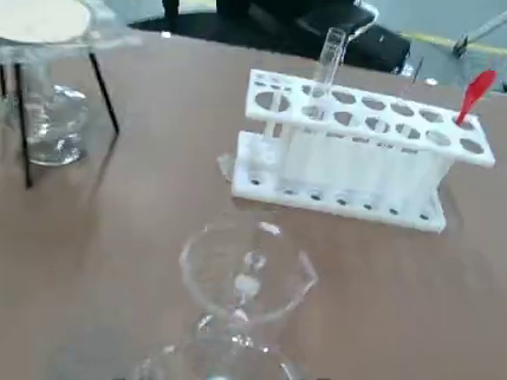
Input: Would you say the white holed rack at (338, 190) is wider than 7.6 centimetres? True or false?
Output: true
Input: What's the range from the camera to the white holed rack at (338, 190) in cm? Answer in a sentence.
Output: The depth is 47.0 centimetres.
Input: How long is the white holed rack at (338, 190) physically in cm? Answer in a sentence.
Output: My estimate is 21.3 centimetres.
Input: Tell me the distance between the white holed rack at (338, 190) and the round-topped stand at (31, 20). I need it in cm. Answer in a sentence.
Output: That's roughly 30.8 centimetres.
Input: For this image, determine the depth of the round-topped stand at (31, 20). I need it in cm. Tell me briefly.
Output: 34.7 centimetres, roughly.
